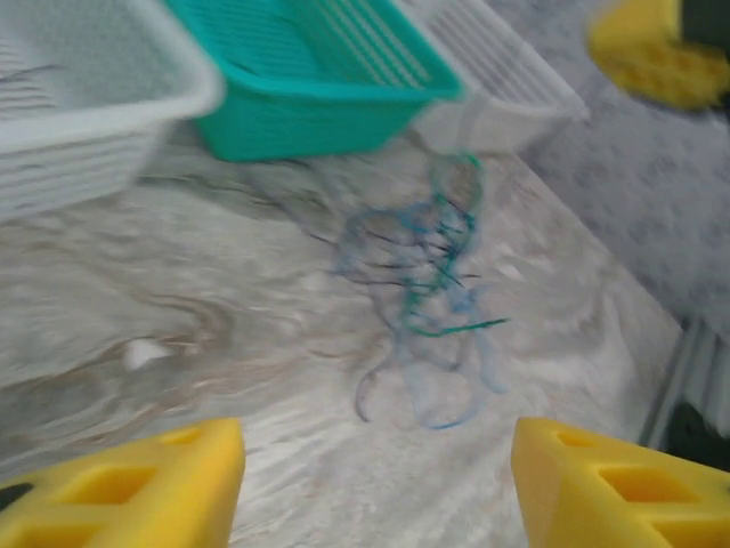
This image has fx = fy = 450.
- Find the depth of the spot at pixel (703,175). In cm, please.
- 58.3 centimetres
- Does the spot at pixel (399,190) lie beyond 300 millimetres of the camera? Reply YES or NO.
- YES
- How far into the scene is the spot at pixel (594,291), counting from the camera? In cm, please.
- 54.0 centimetres
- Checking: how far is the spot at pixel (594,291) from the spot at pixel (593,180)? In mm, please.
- 219 millimetres
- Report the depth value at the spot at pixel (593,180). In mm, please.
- 672 millimetres
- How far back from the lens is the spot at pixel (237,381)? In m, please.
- 0.276 metres
